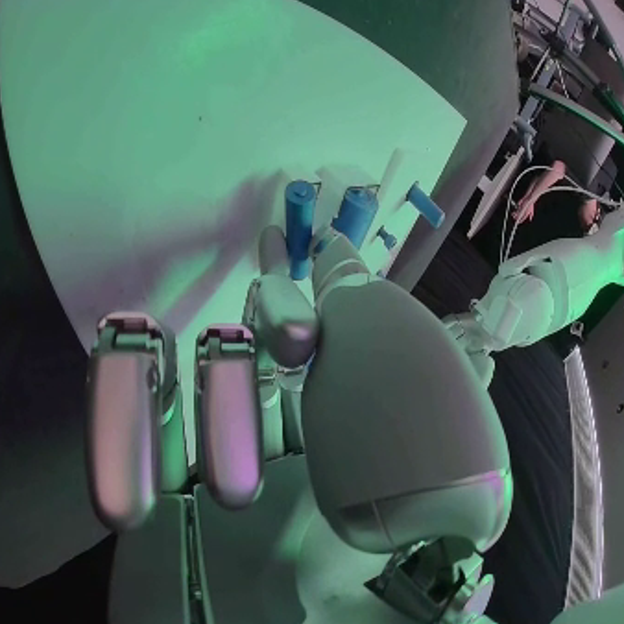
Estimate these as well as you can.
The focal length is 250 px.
The z-distance from the camera to point <479, 250> is eighty-one inches.
The z-distance from the camera to point <432, 159> is nine inches.
The z-distance from the camera to point <346, 45> is four inches.
The z-distance from the camera to point <242, 250> is five inches.
The z-distance from the camera to point <530, 364> is sixty-two inches.
The z-distance from the camera to point <290, 106> is four inches.
